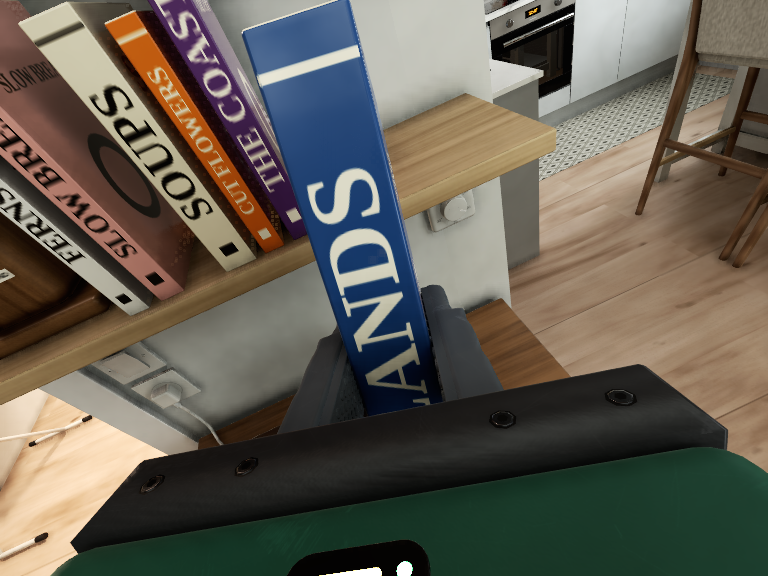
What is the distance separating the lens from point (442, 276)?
28.12 inches

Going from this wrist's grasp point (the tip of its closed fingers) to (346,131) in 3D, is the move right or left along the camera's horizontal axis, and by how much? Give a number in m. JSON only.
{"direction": "left", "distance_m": 0.017}

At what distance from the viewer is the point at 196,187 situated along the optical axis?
0.300 metres

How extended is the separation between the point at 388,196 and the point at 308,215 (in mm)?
25

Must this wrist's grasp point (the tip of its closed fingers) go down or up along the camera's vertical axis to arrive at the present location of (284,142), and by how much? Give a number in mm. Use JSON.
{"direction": "up", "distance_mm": 56}

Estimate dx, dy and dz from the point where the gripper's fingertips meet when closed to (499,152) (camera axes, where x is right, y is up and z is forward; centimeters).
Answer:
(11.2, 15.3, 17.3)

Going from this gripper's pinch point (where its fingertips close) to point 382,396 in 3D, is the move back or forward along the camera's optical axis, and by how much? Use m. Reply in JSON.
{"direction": "back", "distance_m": 0.055}

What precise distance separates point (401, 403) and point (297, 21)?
0.122m

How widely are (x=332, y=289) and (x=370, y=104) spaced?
2.21 inches

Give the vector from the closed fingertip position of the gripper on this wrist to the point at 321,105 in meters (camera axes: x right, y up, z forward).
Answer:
(-0.024, 0.065, -0.088)

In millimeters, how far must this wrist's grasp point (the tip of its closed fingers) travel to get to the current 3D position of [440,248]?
502

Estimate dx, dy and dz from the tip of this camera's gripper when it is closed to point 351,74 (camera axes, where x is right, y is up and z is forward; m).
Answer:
(-0.015, 0.072, -0.091)

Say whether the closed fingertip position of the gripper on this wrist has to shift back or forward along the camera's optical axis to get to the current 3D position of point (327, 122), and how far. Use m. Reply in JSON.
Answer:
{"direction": "back", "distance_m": 0.087}

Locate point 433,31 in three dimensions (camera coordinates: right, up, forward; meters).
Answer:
(0.063, 0.328, 0.448)

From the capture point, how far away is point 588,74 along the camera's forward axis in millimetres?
2569

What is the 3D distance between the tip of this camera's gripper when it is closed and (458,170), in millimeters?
230

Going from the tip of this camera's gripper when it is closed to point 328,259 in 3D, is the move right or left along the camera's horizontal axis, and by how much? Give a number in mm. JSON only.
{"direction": "left", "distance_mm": 24}

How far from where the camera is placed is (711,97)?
241.7cm

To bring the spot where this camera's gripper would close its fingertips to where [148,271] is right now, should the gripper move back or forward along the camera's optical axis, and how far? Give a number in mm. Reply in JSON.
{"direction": "forward", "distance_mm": 149}

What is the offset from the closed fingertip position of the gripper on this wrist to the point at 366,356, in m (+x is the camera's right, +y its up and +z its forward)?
(-0.013, -0.010, -0.061)
